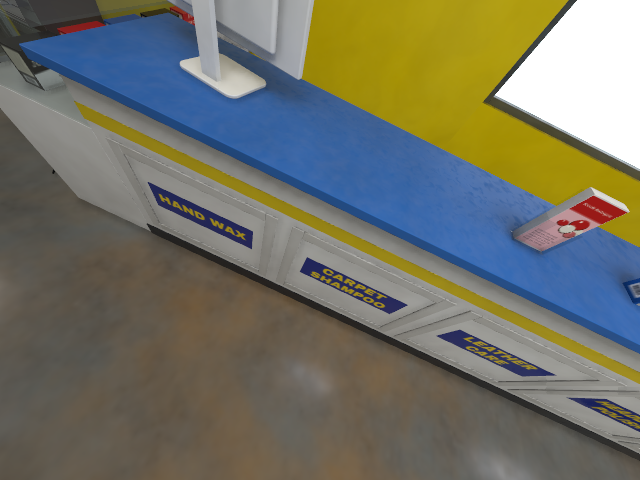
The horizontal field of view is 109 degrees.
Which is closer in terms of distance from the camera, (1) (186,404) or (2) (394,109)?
(1) (186,404)

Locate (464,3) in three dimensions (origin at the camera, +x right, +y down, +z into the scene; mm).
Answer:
(674, -1104, 1058)

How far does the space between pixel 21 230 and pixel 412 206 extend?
1948mm

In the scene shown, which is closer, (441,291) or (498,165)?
(441,291)

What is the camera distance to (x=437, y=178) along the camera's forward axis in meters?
0.809

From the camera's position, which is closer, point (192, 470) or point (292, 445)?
point (192, 470)

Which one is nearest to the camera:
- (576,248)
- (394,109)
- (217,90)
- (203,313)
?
(217,90)

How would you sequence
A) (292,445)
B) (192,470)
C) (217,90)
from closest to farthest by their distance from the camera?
(217,90) < (192,470) < (292,445)

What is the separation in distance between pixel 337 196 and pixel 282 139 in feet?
0.827

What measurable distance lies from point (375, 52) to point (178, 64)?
3.555 feet

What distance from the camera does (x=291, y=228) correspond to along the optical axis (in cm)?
87.7

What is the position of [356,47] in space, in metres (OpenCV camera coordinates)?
(0.211, -1.113, 1.310)

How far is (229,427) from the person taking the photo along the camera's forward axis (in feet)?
3.386

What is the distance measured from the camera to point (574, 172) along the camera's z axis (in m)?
1.406

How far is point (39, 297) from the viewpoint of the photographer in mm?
1087

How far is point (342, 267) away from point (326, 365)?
0.671m

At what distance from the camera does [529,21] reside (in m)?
1.034

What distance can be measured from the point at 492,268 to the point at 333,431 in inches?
42.76

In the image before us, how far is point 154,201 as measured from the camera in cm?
109.0

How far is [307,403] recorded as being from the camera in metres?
1.160

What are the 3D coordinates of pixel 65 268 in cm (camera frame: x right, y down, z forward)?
(-132.1, 14.8, 117.7)

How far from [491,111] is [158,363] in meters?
2.230

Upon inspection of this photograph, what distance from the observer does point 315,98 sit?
2.847ft
